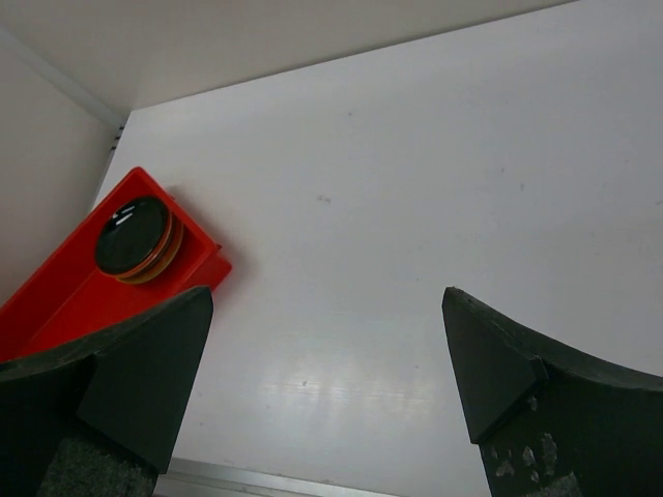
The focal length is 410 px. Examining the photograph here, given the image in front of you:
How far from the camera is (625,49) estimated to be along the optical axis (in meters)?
0.557

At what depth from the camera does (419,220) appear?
0.562 metres

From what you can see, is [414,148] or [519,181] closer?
[519,181]

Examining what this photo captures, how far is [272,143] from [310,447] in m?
0.503

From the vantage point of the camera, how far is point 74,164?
891 millimetres

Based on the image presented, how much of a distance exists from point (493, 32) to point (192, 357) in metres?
0.717

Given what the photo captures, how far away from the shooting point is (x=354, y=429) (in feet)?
1.564

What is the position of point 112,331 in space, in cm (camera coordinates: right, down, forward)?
(-5.6, 2.1, 9.9)

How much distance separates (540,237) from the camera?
492 mm

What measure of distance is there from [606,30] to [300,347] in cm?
62.8

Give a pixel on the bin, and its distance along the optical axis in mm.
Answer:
[52,300], 734 mm

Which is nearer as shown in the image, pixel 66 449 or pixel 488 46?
pixel 66 449

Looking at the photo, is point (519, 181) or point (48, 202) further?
point (48, 202)

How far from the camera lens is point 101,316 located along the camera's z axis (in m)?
0.699

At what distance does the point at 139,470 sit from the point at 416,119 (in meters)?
0.619

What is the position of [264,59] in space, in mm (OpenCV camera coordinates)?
(-149, -365, 794)

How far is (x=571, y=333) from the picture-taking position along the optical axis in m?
0.437

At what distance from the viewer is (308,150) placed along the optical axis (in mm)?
695
